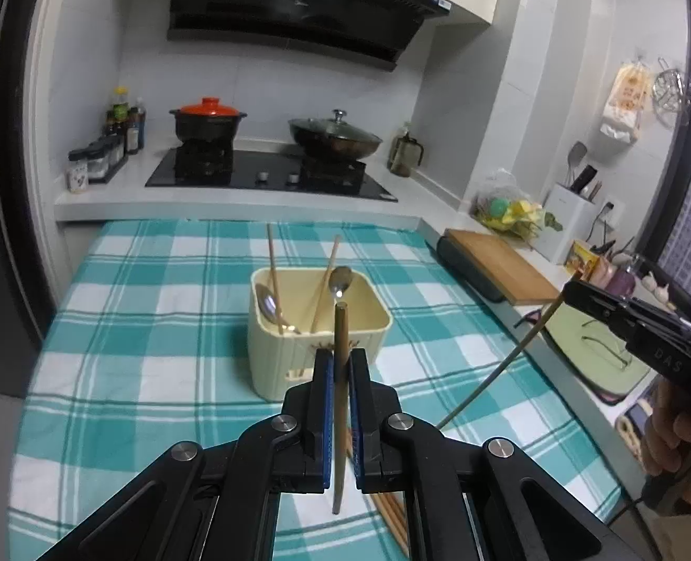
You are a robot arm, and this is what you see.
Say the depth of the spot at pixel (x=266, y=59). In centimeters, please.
99.1
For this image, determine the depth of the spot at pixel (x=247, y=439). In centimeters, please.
7.3
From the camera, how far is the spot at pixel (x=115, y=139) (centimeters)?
72.9
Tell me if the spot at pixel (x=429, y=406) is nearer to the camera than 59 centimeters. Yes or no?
Yes.
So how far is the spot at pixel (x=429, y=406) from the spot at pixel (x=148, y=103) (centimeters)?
130.7
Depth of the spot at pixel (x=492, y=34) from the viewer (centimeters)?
79.8
